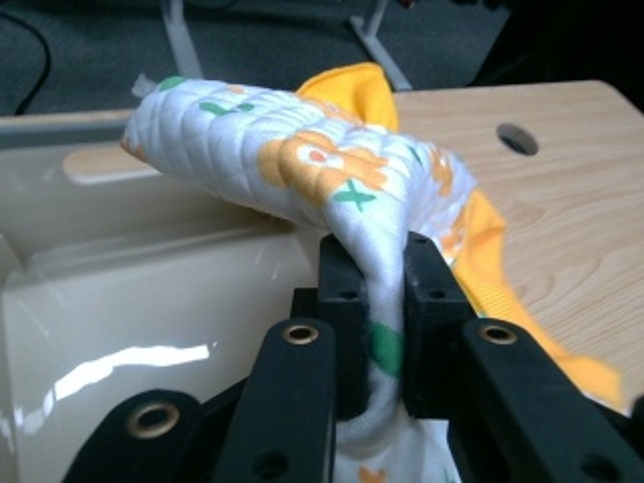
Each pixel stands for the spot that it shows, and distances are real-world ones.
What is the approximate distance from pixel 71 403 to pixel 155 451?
203mm

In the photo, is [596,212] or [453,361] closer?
[453,361]

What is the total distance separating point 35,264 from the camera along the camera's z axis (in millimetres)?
248

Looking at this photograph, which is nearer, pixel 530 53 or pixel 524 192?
pixel 524 192

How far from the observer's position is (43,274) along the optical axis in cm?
24.7

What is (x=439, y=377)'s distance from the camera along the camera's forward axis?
0.259 feet

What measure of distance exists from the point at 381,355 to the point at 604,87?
663mm

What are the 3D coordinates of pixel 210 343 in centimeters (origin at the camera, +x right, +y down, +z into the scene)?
(-6.4, 5.8, 25.0)

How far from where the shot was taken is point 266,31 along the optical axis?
1.662 metres

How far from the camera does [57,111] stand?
116.8 cm

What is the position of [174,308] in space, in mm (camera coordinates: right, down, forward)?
(-86, 39, 256)

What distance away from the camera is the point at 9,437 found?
0.197 meters

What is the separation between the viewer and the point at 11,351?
22.2 centimetres

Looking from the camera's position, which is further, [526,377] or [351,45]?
[351,45]

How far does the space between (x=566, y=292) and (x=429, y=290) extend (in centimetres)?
32.1

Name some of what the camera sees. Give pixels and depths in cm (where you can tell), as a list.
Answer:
- cloth (306,151)
- tub (105,292): 25.1 cm

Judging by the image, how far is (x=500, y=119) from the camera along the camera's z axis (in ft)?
1.544

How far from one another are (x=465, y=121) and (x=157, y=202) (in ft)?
1.073
